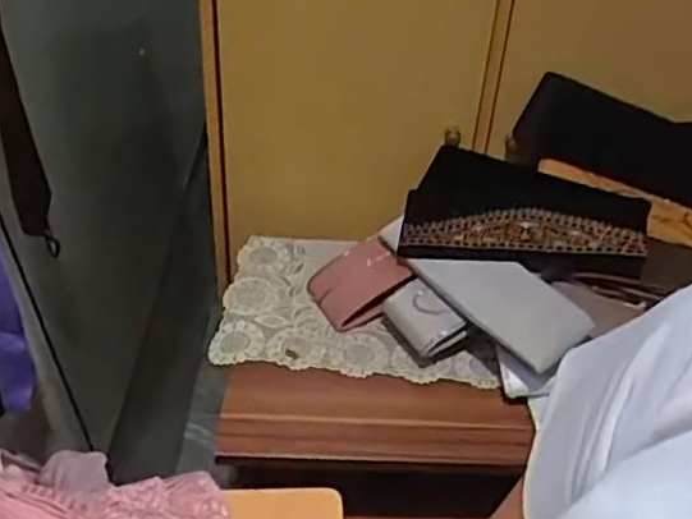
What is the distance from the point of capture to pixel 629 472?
23.2 cm

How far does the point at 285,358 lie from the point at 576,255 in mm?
370

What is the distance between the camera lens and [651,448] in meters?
0.230

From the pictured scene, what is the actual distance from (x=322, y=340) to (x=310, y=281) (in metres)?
0.106

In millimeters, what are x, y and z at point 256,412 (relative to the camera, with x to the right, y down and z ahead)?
(-100, 171, 886)

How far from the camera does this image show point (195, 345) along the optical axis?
5.919 ft

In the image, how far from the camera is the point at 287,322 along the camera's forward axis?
3.296 ft

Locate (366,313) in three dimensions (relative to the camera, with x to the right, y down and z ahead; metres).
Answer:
(0.026, 0.069, 1.010)

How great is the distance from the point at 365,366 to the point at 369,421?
3.19 inches

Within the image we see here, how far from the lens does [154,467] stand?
170.0 cm

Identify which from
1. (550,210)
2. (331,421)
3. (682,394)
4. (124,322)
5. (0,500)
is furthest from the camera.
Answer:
(124,322)

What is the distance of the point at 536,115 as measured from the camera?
3.503 feet

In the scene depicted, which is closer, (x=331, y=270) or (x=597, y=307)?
(x=597, y=307)

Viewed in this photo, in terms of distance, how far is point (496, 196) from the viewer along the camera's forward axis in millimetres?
1016

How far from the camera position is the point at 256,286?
105.6cm

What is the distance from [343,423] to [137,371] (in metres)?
0.965

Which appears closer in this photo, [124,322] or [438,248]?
[438,248]

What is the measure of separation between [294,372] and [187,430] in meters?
0.887

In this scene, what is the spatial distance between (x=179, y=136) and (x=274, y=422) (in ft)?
3.009

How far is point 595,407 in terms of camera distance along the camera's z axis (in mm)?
279

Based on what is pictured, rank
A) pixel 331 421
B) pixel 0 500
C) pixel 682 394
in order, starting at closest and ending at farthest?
pixel 682 394 < pixel 0 500 < pixel 331 421

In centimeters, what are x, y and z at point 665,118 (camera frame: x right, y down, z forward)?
(46.4, -20.5, 113.9)

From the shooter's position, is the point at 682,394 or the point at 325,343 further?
the point at 325,343
